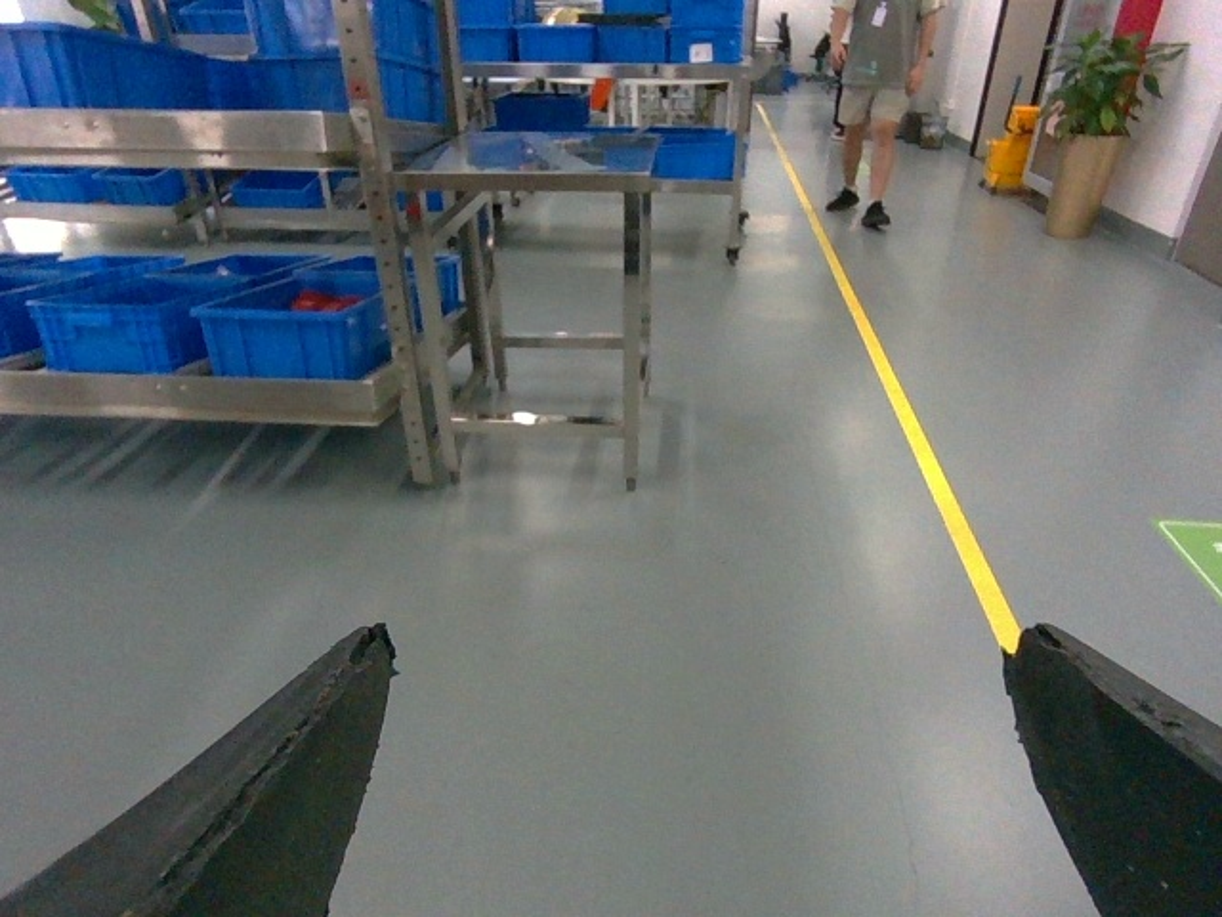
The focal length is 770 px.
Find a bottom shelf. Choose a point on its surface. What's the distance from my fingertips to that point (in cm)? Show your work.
Where the fingertips would meet: pixel (690, 648), depth: about 10.1 cm
Bottom shelf: pixel (193, 396), depth: about 173.5 cm
Ahead = object depth - fingertip depth = 173.5 - 10.1 = 163.4 cm
Right of the fingertips: about -97.7 cm
Down from the fingertips: about -20.1 cm
Distance = sqrt(ahead^2 + right^2 + down^2) = sqrt(163.4^2 + (-97.7)^2 + (-20.1)^2) = 191.4 cm
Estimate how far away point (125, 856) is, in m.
0.06
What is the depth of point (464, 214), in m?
1.97
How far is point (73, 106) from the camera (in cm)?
148.3
